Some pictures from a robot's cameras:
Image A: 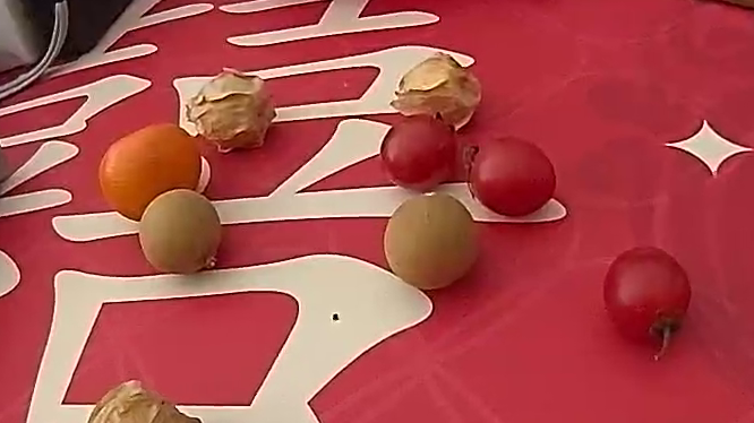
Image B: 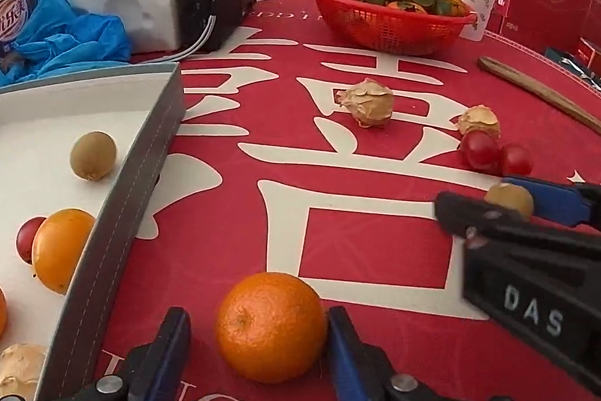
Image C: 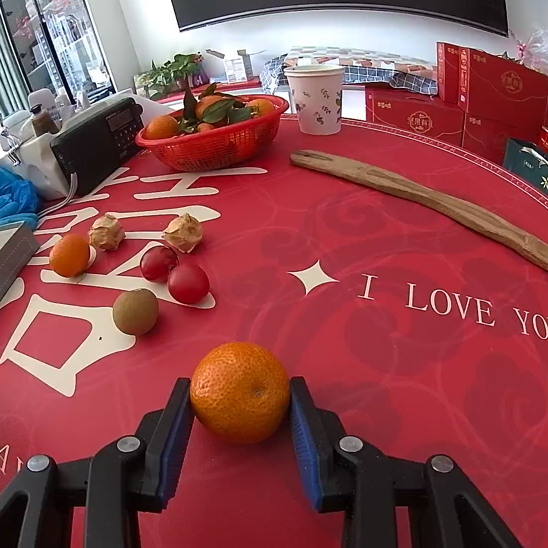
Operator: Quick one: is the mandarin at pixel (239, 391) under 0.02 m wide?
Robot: no
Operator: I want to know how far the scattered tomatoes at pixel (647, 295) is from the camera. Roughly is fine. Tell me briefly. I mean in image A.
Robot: The camera is separated from the scattered tomatoes at pixel (647, 295) by 0.16 m.
